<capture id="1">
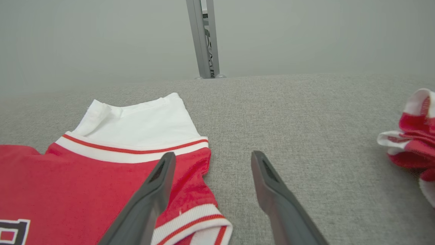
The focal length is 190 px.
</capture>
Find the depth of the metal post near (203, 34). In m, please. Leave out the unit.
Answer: 0.553
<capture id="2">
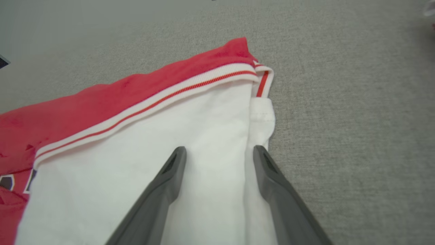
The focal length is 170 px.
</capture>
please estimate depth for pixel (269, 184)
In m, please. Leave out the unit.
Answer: 0.079
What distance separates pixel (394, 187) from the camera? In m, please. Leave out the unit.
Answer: 0.079
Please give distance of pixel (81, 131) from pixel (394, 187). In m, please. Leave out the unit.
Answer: 0.206
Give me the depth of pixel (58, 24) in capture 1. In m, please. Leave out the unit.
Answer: 0.551
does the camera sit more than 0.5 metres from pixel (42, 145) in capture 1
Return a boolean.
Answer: False
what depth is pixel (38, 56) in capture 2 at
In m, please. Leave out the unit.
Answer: 0.306
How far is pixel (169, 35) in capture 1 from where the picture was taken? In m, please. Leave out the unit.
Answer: 0.555
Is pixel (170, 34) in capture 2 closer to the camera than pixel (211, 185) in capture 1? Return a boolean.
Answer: False
